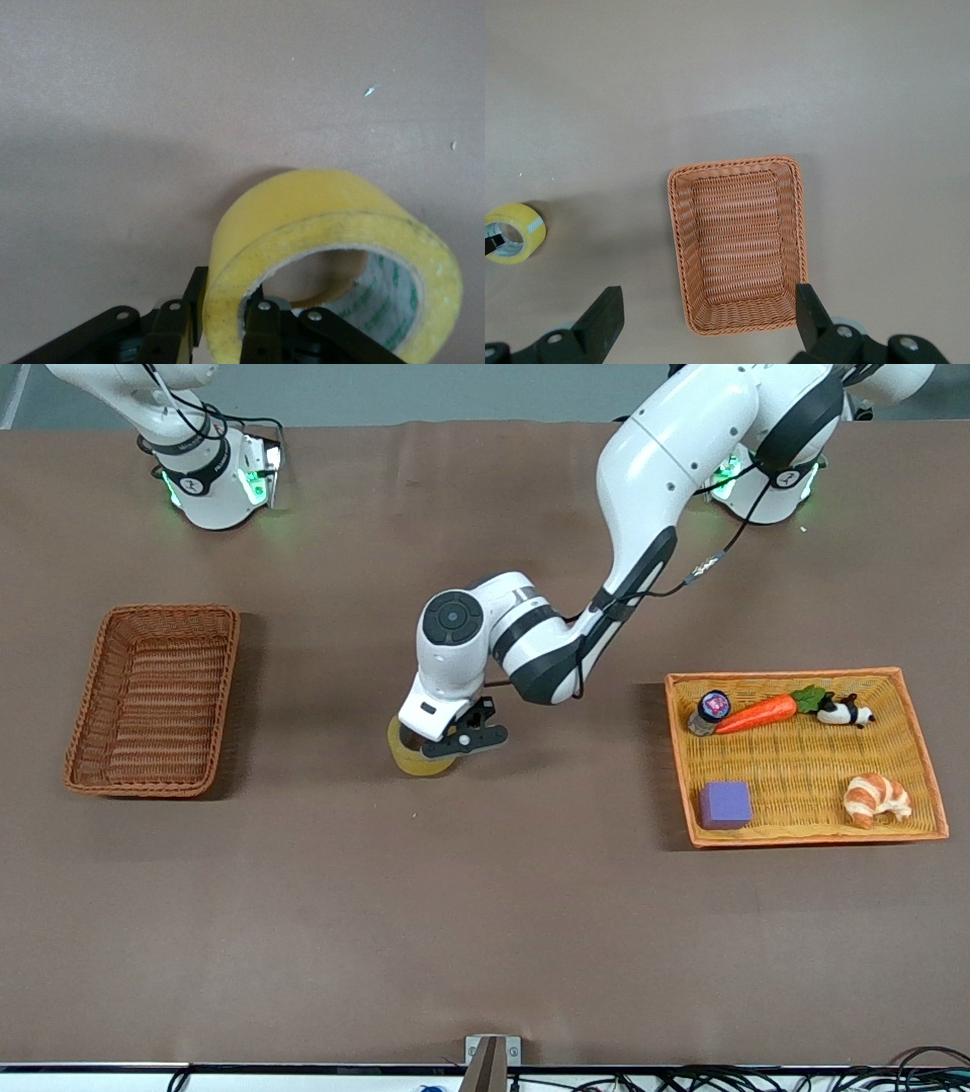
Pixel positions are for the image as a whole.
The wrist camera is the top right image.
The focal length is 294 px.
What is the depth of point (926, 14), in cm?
54.5
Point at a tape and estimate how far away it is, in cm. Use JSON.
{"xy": [508, 232], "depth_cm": 59.9}
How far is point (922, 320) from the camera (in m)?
0.63
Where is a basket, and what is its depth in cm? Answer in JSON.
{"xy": [739, 243], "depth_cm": 60.4}
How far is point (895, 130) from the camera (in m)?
0.58
